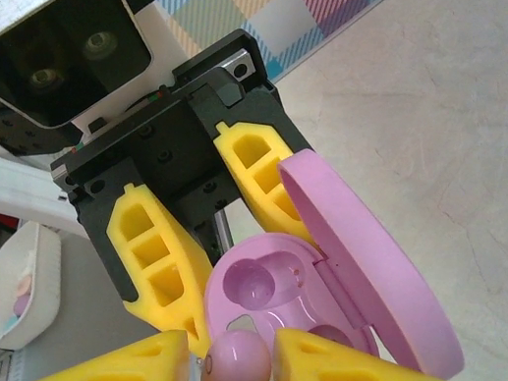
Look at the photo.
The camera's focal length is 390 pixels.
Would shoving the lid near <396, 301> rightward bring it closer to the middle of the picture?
No
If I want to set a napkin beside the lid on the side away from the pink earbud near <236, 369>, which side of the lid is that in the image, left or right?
Right
